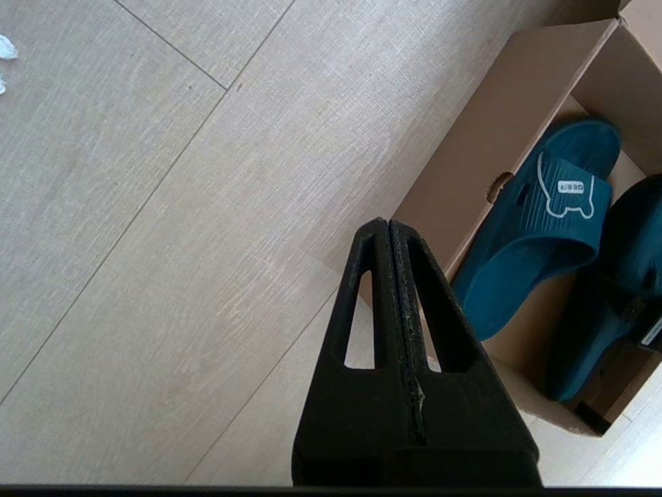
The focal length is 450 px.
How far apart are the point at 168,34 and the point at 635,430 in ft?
2.746

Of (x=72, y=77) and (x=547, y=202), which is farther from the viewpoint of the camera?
(x=547, y=202)

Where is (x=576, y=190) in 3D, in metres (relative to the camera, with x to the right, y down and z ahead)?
(0.245, -0.058, 0.437)

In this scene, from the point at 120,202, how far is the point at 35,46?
0.118 m

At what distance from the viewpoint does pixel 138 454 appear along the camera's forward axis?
0.436 metres

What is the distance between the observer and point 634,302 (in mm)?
426

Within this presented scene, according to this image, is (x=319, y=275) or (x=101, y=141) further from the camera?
(x=319, y=275)

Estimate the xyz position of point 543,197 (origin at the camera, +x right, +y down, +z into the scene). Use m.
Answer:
(0.208, -0.050, 0.433)

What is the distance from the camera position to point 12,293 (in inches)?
14.10

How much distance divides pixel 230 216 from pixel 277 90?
0.372 ft

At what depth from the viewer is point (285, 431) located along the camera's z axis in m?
0.482

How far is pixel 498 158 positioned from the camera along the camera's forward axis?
36.7cm

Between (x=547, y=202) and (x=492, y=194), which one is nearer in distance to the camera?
(x=492, y=194)

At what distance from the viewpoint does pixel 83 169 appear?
34.8cm

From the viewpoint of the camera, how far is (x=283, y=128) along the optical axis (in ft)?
1.262

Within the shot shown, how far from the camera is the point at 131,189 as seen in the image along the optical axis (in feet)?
1.192

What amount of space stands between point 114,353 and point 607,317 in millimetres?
483

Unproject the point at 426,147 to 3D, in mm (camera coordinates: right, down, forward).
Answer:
(92, -98, 432)

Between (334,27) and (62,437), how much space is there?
16.89 inches

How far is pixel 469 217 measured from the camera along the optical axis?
362 millimetres

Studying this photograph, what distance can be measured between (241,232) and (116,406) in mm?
197
